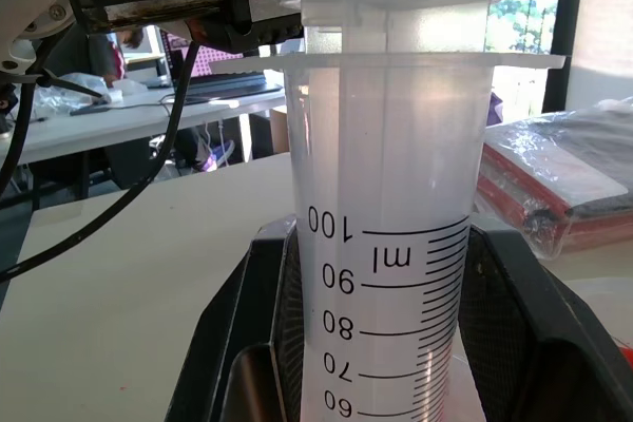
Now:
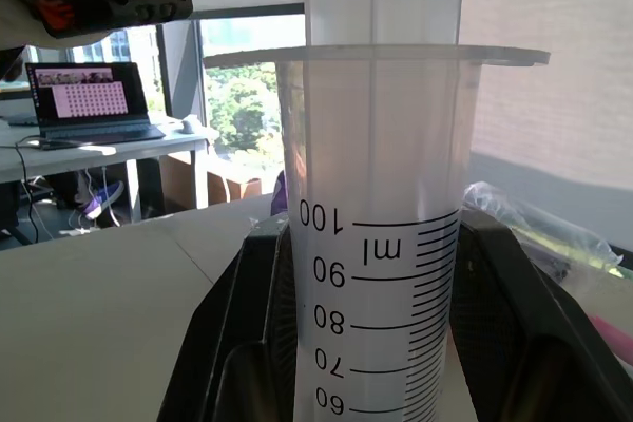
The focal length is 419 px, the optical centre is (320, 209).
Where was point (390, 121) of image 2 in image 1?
moved
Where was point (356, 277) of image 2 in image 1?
moved
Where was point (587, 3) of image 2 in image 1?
out of view
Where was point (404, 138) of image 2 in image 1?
moved
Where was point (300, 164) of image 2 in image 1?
moved
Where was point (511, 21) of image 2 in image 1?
out of view
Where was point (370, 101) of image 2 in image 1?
moved
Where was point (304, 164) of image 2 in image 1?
moved
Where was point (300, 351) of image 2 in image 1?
moved
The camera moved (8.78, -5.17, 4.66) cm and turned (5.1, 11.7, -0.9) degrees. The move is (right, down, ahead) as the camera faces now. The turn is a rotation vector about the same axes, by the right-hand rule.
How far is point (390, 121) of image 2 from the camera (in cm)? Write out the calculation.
Match in image 1: it moved, so can't triangulate
Depth: about 6.4 cm
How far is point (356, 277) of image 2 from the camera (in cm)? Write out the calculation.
Match in image 1: it moved, so can't triangulate
Depth: about 7.1 cm
